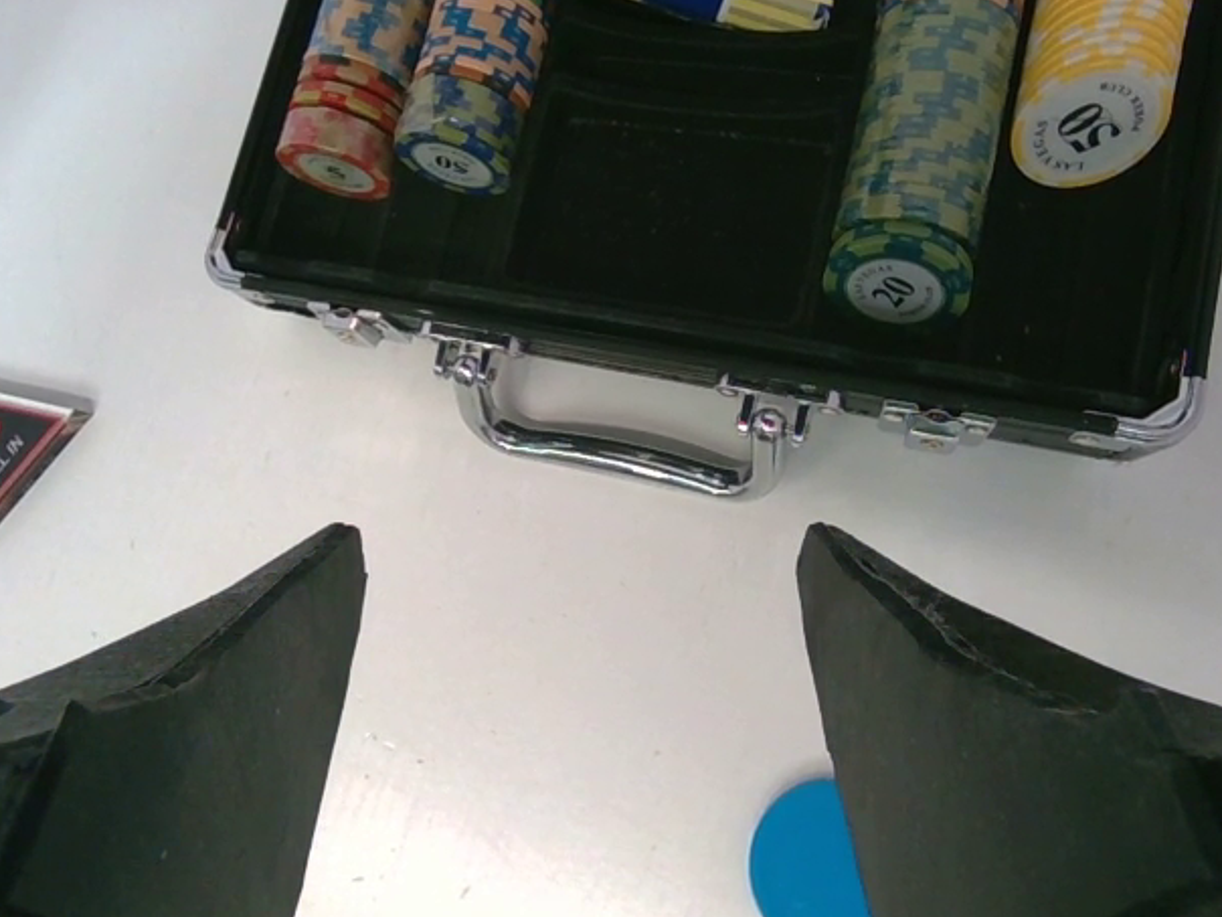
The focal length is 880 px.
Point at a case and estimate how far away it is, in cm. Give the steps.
Position in the image: (636, 268)
Edge pixels: (737, 33), (737, 494)
Apparent size = 494 - 33 = 461 px
Physical size ≈ 14.9 cm
Depth = focal length · physical size / apparent size = 880 · 14.9 / 461 = 28.4 cm
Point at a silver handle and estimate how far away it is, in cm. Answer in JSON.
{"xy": [618, 452], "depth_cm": 27.8}
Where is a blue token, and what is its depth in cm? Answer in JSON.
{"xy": [808, 887], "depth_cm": 24.8}
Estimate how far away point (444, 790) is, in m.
0.281
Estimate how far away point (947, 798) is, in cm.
8.9
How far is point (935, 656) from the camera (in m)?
0.091
